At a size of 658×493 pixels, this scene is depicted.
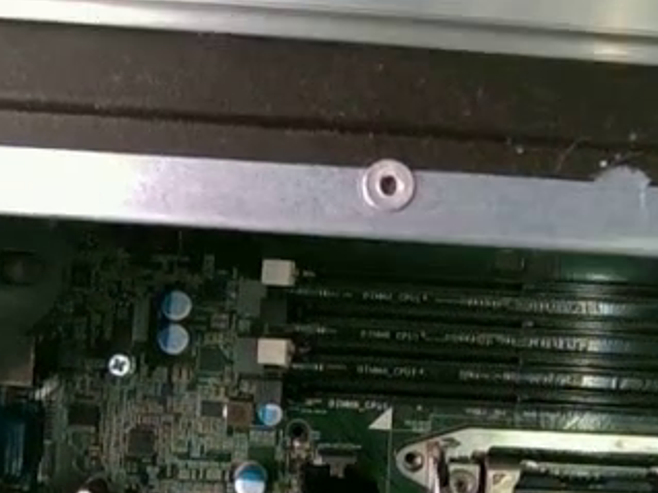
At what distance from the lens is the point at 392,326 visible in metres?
0.23

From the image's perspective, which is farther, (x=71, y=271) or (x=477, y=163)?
(x=71, y=271)

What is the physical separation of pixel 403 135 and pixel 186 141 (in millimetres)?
21

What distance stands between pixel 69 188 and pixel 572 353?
186 mm

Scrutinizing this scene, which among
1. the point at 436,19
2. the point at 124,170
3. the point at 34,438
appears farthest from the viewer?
the point at 436,19

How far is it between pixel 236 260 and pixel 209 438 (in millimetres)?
50

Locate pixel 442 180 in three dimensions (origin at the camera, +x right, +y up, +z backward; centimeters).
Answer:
(1.1, 0.7, -8.1)

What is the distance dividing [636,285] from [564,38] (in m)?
0.08

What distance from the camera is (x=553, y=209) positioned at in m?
0.08

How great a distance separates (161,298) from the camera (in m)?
0.23

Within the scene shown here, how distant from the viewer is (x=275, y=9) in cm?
25.7

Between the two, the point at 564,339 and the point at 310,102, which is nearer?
the point at 310,102

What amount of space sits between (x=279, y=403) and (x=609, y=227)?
0.15 meters

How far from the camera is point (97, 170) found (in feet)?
0.26

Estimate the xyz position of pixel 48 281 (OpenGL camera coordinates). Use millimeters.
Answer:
(-57, -7, -165)

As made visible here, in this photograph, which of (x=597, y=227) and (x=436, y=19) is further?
(x=436, y=19)

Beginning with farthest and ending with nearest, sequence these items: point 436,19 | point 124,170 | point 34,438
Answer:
point 436,19
point 34,438
point 124,170

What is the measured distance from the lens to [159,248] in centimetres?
22.8

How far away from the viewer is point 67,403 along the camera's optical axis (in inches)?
8.85

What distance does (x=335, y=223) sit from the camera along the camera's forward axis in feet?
0.26

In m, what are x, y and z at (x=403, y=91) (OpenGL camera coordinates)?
(0.007, 0.015, -0.079)

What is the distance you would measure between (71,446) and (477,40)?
0.17 metres

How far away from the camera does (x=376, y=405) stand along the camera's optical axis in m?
0.23
